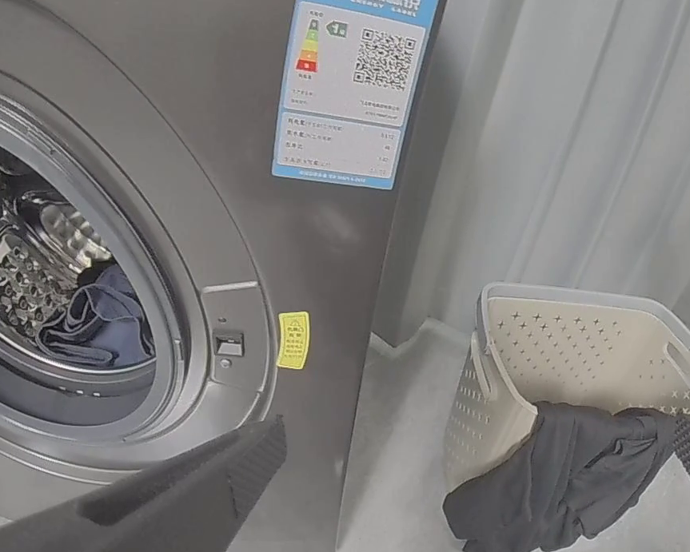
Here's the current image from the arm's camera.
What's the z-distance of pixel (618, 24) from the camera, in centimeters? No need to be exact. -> 58 cm
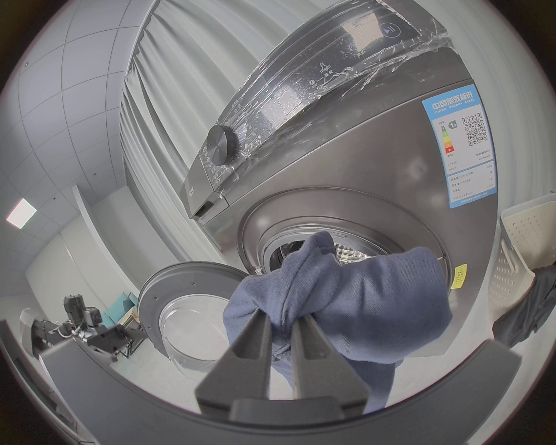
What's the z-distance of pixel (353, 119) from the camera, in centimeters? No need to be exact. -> 11 cm
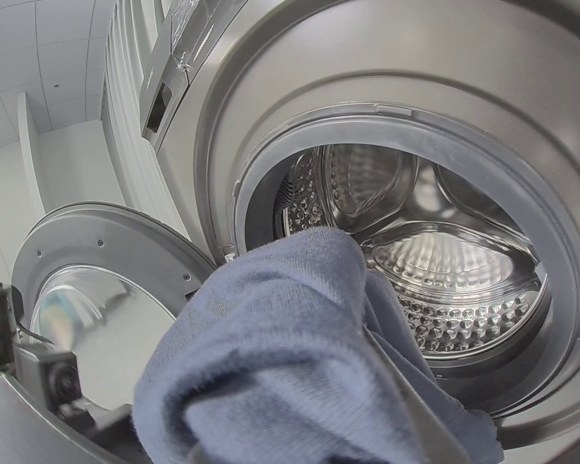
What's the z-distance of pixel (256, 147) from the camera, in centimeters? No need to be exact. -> 18 cm
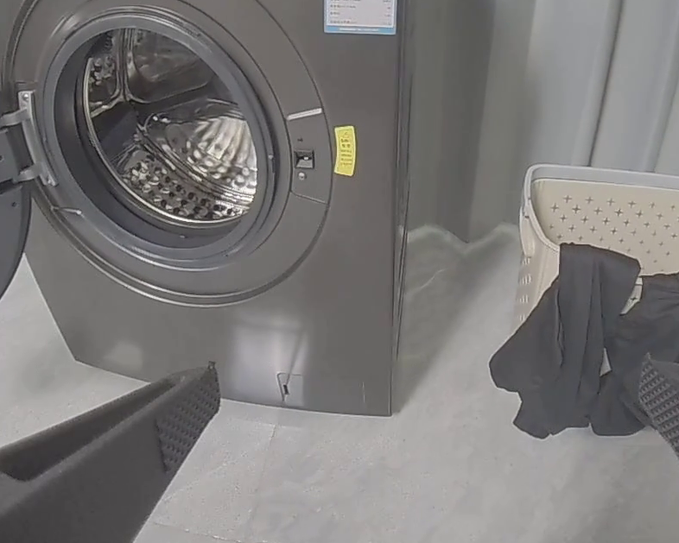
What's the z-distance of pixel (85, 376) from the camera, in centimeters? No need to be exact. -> 83 cm
